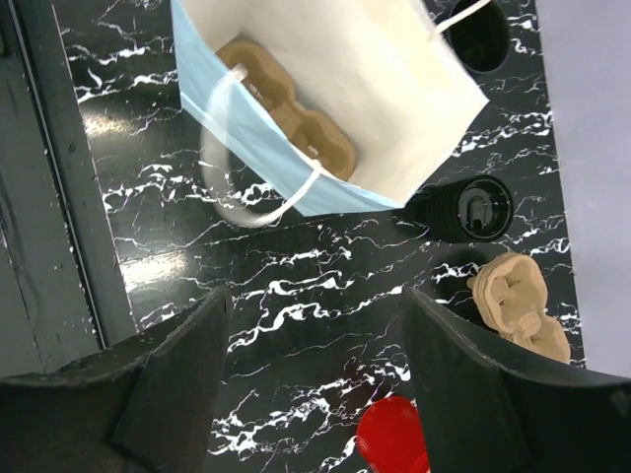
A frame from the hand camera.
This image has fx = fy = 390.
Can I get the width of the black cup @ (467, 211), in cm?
Around 8.4 centimetres, I'd say.
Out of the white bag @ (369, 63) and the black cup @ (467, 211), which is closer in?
Pretty sure it's the white bag.
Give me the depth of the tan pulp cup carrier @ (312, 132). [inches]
Depth: 19.9 inches.
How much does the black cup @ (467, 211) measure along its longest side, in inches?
Best guess, 4.6 inches.
